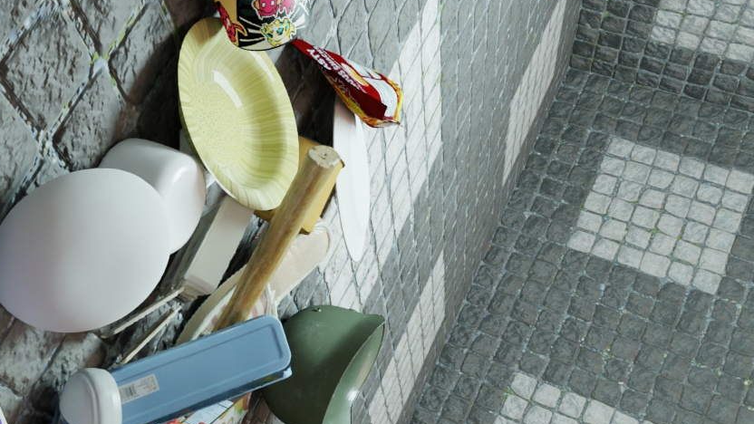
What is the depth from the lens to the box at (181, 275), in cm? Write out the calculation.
Edge pixels: (249, 209), (105, 364)
Physical span parallel to the image plane ~ 20.5 cm
Span in the image = sqrt((249 - 105)**2 + (364 - 209)**2) = 212 px
Focal length ~ 830 px
Distance from the camera = focal length * physical span / span in the image = 830 * 20.5 / 212 = 80.3 cm
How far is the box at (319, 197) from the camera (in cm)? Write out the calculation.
Edge pixels: (309, 139), (267, 222)
Physical span parallel to the image plane ~ 12.1 cm
Span in the image = sqrt((309 - 267)**2 + (222 - 139)**2) = 93 px
Distance from the camera = focal length * physical span / span in the image = 830 * 12.1 / 93 = 108.0 cm
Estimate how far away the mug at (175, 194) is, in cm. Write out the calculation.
Edge pixels: (113, 146), (190, 238)
Physical span parallel to the image plane ~ 10.5 cm
Span in the image = sqrt((190 - 113)**2 + (238 - 146)**2) = 120 px
Distance from the camera = focal length * physical span / span in the image = 830 * 10.5 / 120 = 72.6 cm
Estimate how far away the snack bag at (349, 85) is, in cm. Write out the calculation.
Edge pixels: (299, 38), (399, 124)
Physical span parallel to the image plane ~ 16.2 cm
Span in the image = sqrt((399 - 299)**2 + (124 - 38)**2) = 132 px
Distance from the camera = focal length * physical span / span in the image = 830 * 16.2 / 132 = 101.9 cm
